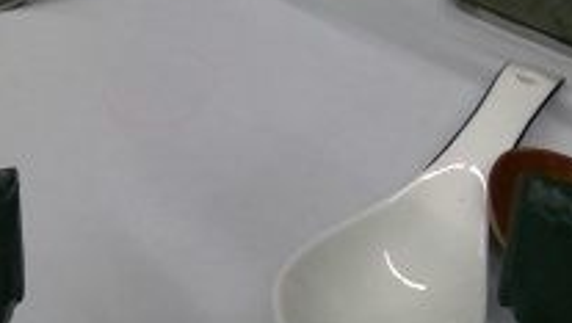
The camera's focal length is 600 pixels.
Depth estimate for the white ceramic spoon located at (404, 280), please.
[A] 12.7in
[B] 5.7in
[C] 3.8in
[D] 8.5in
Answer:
B
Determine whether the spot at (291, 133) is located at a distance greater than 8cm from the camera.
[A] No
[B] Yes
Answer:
B
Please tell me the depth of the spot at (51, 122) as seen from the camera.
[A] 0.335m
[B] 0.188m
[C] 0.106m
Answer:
B
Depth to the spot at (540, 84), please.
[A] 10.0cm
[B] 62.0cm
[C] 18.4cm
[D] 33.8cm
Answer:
C
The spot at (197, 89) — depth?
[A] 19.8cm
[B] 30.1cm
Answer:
A
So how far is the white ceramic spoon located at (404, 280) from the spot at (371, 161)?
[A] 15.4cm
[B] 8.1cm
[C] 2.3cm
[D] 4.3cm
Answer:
D
